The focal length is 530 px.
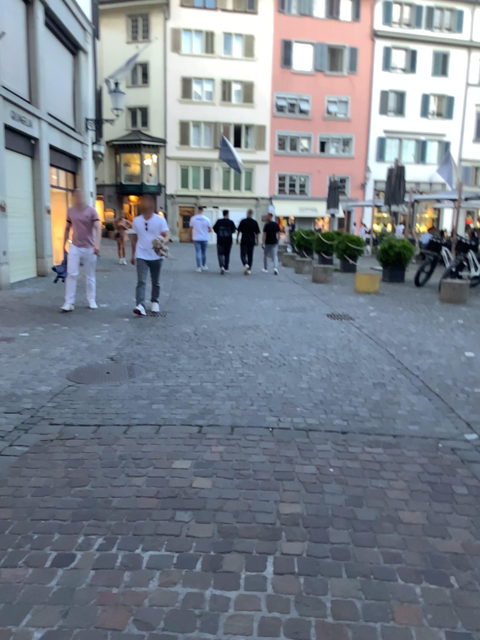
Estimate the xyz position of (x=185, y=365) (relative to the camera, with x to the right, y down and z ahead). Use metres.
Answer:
(-0.50, 0.48, 4.88)

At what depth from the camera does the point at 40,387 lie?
4273 mm

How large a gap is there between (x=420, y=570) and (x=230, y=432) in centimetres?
154

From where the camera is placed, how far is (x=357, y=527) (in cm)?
226

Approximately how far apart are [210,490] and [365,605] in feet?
3.18

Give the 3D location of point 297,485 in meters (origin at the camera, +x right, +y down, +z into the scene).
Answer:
(0.29, 0.86, 2.64)

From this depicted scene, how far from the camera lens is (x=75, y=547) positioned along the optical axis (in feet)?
7.00

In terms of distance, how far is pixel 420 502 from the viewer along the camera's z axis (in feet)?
8.16

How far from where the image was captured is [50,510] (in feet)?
7.97

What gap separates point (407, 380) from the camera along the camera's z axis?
14.8 ft

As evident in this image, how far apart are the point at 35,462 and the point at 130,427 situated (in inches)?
25.5

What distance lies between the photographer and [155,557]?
2.05 metres

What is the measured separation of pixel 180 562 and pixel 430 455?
5.45ft

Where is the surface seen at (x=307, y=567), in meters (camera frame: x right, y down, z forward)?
(0.26, 0.96, 2.00)

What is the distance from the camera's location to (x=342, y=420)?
3.57 m

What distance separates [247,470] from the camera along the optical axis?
9.19 ft
